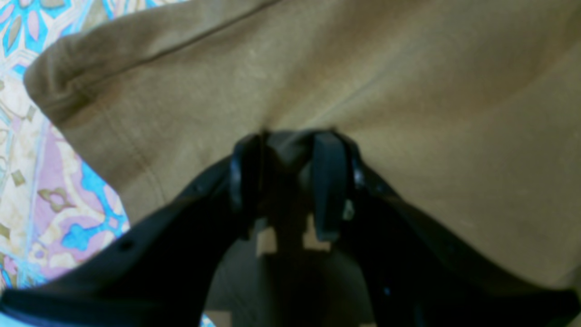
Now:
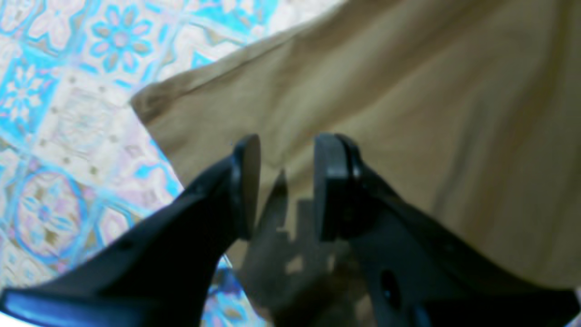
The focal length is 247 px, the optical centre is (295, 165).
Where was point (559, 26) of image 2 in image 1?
out of view
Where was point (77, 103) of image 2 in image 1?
out of view
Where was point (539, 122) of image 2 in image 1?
out of view
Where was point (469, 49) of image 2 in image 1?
out of view
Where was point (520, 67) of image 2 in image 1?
out of view
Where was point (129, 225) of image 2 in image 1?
hidden
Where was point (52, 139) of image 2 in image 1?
out of view
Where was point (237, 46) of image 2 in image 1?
out of view
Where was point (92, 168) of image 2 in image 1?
out of view
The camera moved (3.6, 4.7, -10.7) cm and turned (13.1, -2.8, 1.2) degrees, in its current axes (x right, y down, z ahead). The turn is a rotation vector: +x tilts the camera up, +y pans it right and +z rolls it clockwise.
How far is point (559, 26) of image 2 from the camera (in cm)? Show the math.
Same point in image 1: out of view, so can't triangulate
Depth ≈ 19.4 cm
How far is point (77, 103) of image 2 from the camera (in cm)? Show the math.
Same point in image 1: out of view, so can't triangulate
Depth ≈ 23.6 cm
